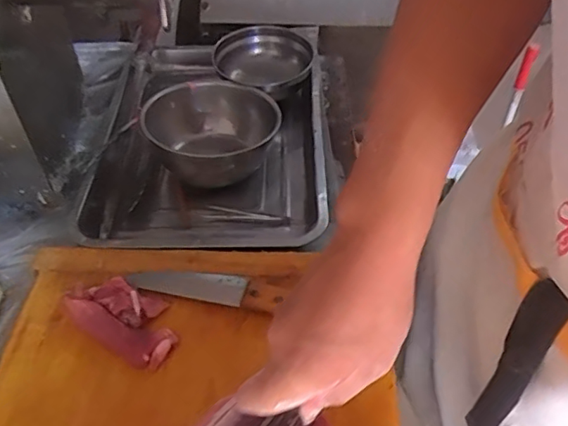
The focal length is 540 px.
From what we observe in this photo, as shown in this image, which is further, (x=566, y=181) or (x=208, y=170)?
(x=208, y=170)

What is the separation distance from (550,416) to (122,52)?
77.7cm

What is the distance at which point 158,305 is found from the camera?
51.5 cm

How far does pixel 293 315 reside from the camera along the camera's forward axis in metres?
0.335

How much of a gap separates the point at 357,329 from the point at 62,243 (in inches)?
15.38

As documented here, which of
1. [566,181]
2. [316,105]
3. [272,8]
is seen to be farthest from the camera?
[272,8]

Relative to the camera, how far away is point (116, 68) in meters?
0.856

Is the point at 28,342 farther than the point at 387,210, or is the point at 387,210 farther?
the point at 28,342

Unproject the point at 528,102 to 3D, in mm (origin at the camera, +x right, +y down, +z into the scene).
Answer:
(190, -86, 415)

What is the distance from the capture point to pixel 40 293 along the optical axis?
1.740 feet

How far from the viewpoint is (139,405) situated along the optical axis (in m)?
0.461

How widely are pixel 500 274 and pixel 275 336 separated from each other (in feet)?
0.757

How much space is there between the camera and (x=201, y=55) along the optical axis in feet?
2.897

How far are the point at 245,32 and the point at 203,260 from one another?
420 mm

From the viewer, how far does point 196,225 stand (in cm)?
62.9

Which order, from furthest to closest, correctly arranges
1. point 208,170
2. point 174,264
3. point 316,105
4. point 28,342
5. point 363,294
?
point 316,105, point 208,170, point 174,264, point 28,342, point 363,294

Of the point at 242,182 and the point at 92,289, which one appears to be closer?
the point at 92,289

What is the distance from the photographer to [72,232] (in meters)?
0.596

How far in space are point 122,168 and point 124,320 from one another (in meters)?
0.255

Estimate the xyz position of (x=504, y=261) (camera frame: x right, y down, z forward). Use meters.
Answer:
(0.188, 0.042, 0.458)

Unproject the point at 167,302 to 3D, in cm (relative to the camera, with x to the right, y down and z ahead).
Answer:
(-11.3, 8.7, 52.0)

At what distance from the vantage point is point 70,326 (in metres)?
0.508

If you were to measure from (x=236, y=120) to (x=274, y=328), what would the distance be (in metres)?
0.397
